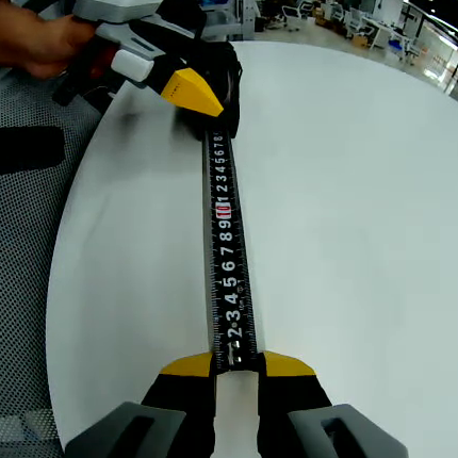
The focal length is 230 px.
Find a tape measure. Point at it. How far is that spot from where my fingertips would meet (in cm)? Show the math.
Where the fingertips would meet: pixel (244, 344), depth ~ 12.5 cm
Tape measure: pixel (233, 345), depth ~ 10.7 cm
Forward = object depth - fingertip depth = 10.7 - 12.5 = -1.8 cm
Right of the fingertips ~ -0.6 cm
Down from the fingertips ~ -0.8 cm
Total distance = sqrt(forward**2 + right**2 + down**2) = sqrt((-1.8)**2 + (-0.6)**2 + (-0.8)**2) = 2.1 cm
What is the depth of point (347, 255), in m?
0.153
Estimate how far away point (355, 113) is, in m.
0.228
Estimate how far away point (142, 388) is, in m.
0.116
